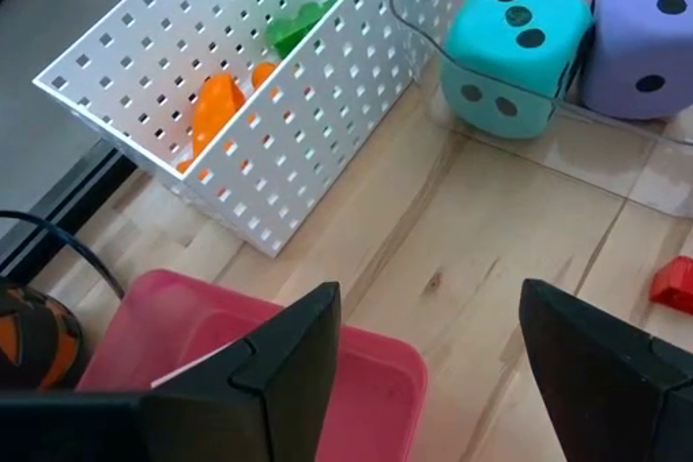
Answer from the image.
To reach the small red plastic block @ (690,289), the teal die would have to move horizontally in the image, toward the right.
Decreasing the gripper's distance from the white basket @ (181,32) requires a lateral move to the left.
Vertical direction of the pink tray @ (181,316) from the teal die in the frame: down
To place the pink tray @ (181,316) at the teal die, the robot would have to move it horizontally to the right in the image.
